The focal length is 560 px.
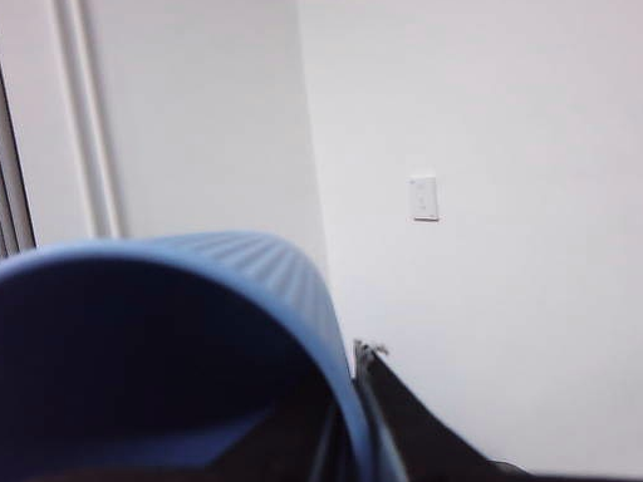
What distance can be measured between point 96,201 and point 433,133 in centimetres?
63.2

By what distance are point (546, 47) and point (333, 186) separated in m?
0.542

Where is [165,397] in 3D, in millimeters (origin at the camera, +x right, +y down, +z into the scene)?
(-46, 46, 170)

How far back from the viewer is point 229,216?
120.6cm

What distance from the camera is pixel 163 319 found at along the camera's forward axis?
6.64 inches

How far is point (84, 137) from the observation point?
1079mm

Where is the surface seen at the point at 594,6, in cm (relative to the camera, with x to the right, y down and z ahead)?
(35.1, -30.1, 71.8)

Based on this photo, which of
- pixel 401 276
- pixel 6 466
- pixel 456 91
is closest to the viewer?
pixel 6 466

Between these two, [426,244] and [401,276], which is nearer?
[426,244]

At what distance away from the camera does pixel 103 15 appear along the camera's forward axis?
106.4 cm

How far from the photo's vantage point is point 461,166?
3.105 ft

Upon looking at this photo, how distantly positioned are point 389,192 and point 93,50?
601 mm

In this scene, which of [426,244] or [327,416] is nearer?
[327,416]

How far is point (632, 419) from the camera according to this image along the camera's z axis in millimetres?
790

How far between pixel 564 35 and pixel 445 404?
0.701 metres

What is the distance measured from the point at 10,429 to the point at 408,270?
39.36 inches

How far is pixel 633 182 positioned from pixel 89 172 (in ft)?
2.988

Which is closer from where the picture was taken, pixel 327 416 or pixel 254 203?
pixel 327 416

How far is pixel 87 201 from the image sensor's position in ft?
3.554

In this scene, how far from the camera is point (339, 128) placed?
3.779 feet

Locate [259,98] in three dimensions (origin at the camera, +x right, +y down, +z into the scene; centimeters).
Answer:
(-12.7, -29.3, 117.9)

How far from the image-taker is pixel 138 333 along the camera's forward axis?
16.3 cm

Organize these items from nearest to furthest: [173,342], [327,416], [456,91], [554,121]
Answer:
[327,416]
[173,342]
[554,121]
[456,91]
